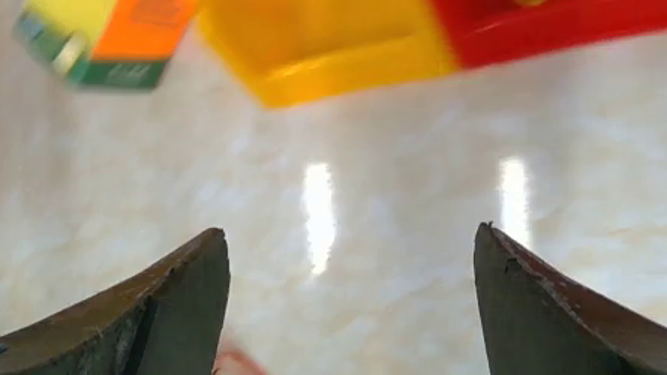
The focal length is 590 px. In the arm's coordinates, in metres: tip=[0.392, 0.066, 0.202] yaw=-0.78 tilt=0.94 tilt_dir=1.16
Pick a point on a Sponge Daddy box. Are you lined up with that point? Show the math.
Sponge Daddy box: at (108, 9)
Going straight down, the gripper lands at: (508, 193)
Error right in the image ≈ -0.224 m
Error up in the image ≈ 0.105 m
Image right, in the arm's axes = (cos(yaw), sin(yaw)) = (cos(-0.78), sin(-0.78)) = (0.711, -0.703)
Image up, in the arm's axes = (-sin(yaw), cos(yaw)) = (0.703, 0.711)
Move = error right × image right + error up × image up = -0.224 × (0.711, -0.703) + 0.105 × (0.703, 0.711) = (-0.085, 0.232) m
New position = tip + move = (0.392, 0.066) + (-0.085, 0.232) = (0.307, 0.298) m
Length of the move = √((-0.085)² + 0.232²) = 0.247 m
Lined up (within 0.02 m)? 0.247 ≥ 0.02, so no
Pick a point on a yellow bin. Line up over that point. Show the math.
Yellow bin: at (312, 2)
Going straight down, the gripper lands at: (508, 193)
Error right in the image ≈ -0.117 m
Error up in the image ≈ 0.112 m
Image right, in the arm's axes = (cos(yaw), sin(yaw)) = (cos(-0.78), sin(-0.78)) = (0.711, -0.703)
Image up, in the arm's axes = (-sin(yaw), cos(yaw)) = (0.703, 0.711)
Move = error right × image right + error up × image up = -0.117 × (0.711, -0.703) + 0.112 × (0.703, 0.711) = (-0.004, 0.162) m
New position = tip + move = (0.392, 0.066) + (-0.004, 0.162) = (0.388, 0.228) m
Length of the move = √((-0.004)² + 0.162²) = 0.162 m
Lined up already (within 0.02 m)? 0.162 ≥ 0.02, so no
